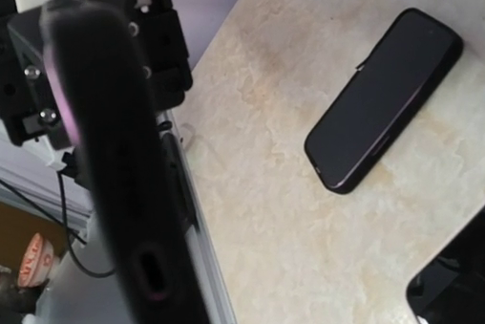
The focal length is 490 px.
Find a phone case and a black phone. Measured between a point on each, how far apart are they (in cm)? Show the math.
Phone case: at (451, 58), depth: about 31.4 cm
Black phone: at (418, 50), depth: about 34.0 cm
Difference in the image plane: about 1.5 cm
Depth difference = 34.0 - 31.4 = 2.6 cm
Total distance = sqrt(difference in the image plane^2 + depth difference^2) = sqrt(1.5^2 + 2.6^2) = 3.0 cm
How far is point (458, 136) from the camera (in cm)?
29.2
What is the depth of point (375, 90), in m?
0.36
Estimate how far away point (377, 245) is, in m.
0.31
